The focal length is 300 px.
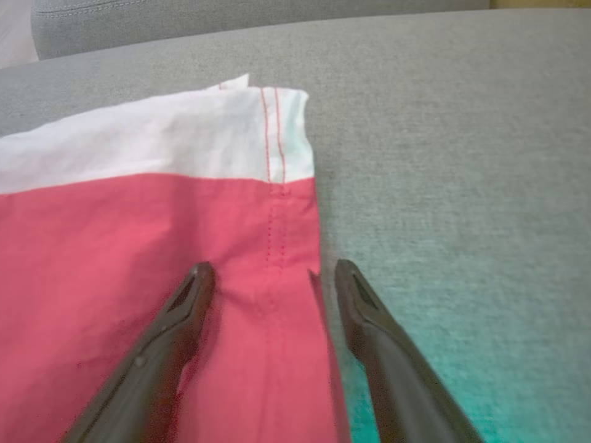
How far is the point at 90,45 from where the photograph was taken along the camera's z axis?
0.35 metres

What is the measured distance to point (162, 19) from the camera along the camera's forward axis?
1.112ft

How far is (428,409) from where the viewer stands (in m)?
0.06

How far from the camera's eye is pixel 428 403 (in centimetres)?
5.9

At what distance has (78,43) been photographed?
355mm
